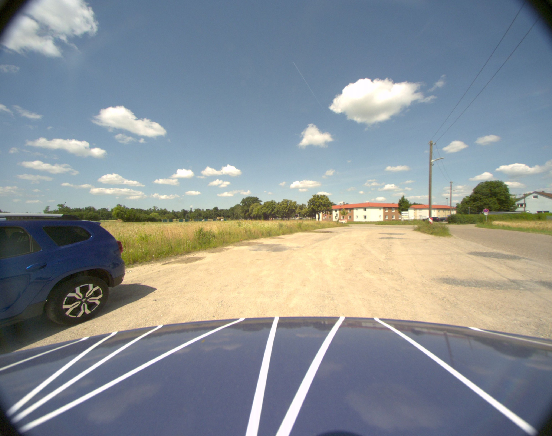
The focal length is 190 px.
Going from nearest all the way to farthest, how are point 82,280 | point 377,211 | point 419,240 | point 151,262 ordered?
point 82,280 → point 151,262 → point 419,240 → point 377,211

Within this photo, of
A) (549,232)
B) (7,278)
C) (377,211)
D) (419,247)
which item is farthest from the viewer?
(377,211)

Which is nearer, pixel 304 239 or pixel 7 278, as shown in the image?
pixel 7 278

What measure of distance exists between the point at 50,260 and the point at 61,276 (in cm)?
26

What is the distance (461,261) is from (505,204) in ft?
334

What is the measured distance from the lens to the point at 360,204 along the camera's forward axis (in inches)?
3013

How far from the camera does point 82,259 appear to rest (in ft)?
9.95

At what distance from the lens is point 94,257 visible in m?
3.21

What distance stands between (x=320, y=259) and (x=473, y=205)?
4036 inches

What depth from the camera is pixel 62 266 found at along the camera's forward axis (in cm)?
281

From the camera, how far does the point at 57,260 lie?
279cm

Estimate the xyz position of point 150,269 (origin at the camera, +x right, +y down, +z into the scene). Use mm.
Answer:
(-4502, 1749, 6905)

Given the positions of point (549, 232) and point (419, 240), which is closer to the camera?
point (419, 240)

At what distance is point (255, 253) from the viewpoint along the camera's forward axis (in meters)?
9.47

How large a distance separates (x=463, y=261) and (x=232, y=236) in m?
11.7

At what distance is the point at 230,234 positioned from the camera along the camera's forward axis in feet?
46.0

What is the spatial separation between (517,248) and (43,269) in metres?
15.1

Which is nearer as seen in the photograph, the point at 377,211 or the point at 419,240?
the point at 419,240

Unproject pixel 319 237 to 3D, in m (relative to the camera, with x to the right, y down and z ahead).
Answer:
(3.69, 1.48, 16.80)

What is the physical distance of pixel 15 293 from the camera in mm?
2367

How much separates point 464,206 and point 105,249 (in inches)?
4362

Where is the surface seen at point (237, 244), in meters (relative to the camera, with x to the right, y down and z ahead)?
(-2.55, 1.57, 12.66)

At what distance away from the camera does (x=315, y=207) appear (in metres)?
62.0
